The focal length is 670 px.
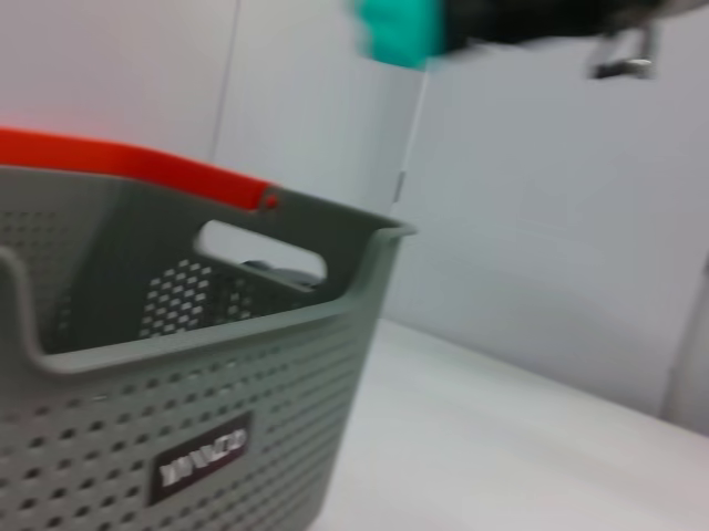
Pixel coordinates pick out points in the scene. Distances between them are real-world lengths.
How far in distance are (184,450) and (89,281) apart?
0.941 ft

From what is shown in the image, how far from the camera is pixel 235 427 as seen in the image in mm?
285

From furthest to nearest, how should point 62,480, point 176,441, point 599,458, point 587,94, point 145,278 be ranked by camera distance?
point 587,94, point 599,458, point 145,278, point 176,441, point 62,480

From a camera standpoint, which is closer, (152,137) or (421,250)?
(152,137)

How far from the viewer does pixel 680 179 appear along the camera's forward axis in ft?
2.650

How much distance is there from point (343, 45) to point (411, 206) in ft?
0.892

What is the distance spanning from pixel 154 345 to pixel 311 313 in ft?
0.311

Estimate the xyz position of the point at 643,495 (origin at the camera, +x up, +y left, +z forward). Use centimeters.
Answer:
(-19.3, -25.3, 58.4)

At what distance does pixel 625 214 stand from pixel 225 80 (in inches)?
20.31

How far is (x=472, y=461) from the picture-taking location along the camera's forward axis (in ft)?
1.869

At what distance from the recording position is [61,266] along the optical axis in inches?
19.09

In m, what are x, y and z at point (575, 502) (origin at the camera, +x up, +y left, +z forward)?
(-0.185, -0.181, 0.541)

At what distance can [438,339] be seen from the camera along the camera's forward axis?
0.921m

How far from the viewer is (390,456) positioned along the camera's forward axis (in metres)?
0.545

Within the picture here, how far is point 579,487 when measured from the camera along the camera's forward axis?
57.1cm

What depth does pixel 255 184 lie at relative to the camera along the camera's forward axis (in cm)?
48.1

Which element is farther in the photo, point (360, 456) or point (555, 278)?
point (555, 278)

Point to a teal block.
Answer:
[399, 29]
